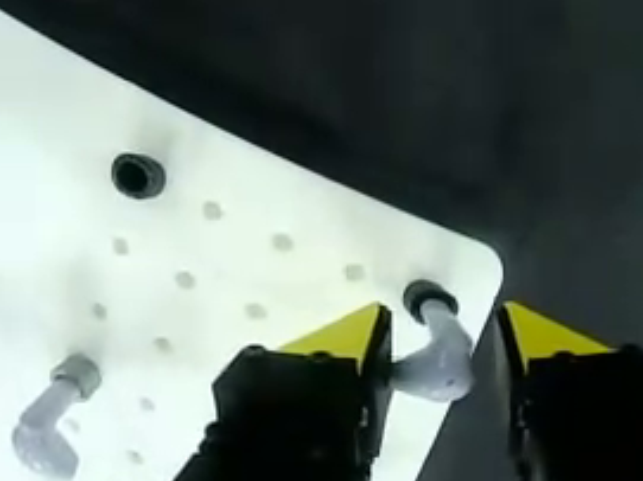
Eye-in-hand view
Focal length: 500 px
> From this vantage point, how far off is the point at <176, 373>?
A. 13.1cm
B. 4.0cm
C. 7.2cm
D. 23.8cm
A.
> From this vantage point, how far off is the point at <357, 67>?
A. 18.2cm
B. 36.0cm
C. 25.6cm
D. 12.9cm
D.
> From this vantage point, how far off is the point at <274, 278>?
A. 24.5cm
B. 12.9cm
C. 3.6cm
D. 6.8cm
B.
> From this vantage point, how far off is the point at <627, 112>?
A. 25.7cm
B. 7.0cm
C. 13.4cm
C.
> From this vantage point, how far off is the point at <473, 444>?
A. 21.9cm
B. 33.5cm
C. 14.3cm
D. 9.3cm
C.
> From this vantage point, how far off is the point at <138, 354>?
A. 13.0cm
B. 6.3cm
A.
